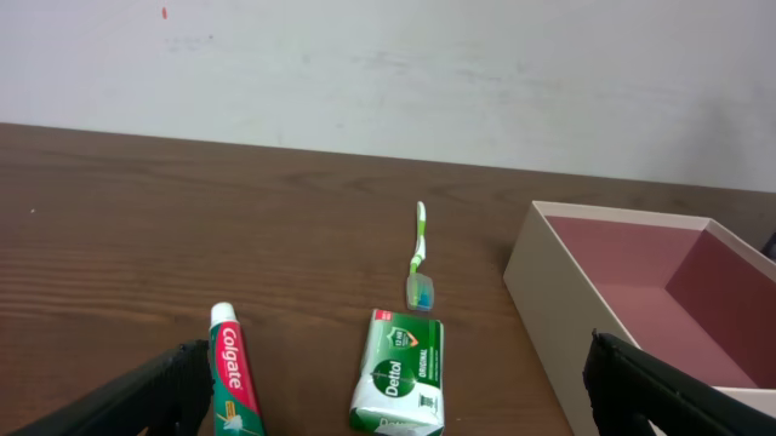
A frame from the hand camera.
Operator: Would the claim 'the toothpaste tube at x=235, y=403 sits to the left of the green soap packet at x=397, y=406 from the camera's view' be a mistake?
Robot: no
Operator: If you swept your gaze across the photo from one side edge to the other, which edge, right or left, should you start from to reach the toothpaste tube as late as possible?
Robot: right
